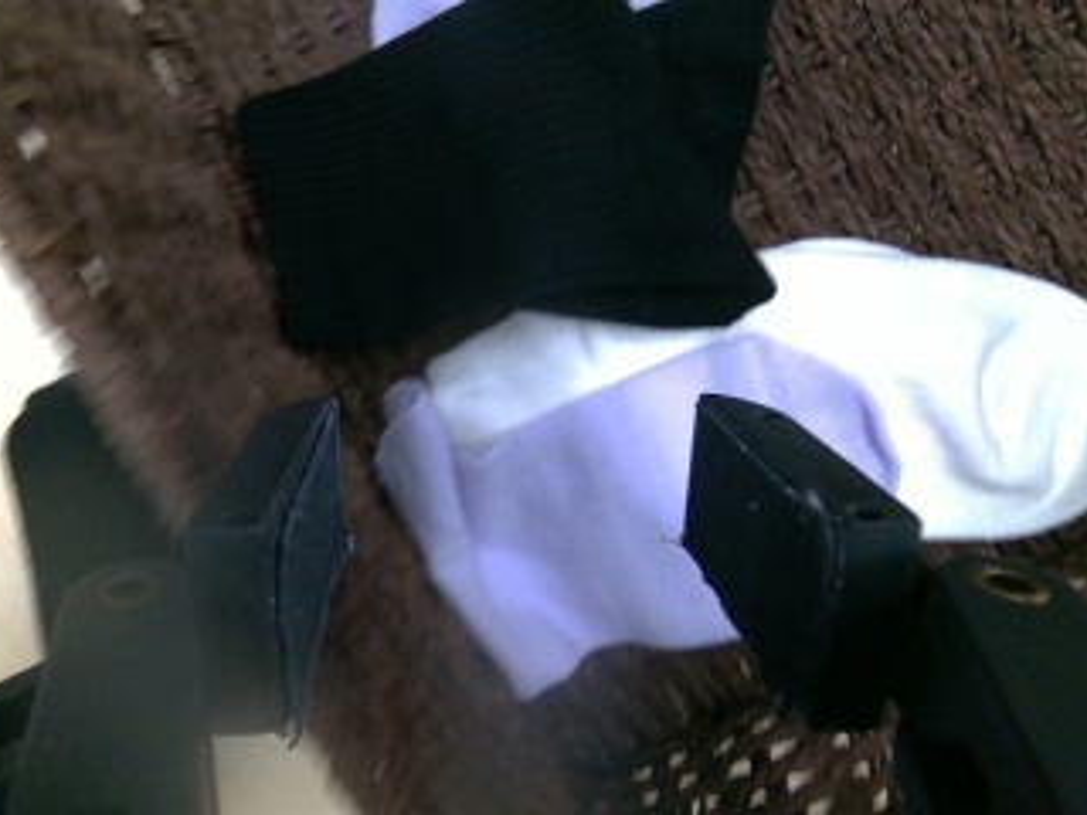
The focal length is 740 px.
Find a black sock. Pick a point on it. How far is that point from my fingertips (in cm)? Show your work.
Where the fingertips would meet: at (509, 450), depth: about 11.2 cm
Black sock: at (514, 168), depth: about 17.9 cm
Ahead = object depth - fingertip depth = 17.9 - 11.2 = 6.7 cm
Right of the fingertips: about 0.7 cm
Down from the fingertips: about -6.5 cm
Straight-line distance = sqrt(ahead^2 + right^2 + down^2) = sqrt(6.7^2 + 0.7^2 + (-6.5)^2) = 9.4 cm
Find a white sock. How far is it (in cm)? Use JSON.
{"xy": [1013, 402], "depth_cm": 19.7}
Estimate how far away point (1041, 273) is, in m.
0.20
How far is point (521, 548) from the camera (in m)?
0.21
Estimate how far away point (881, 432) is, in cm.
20.2
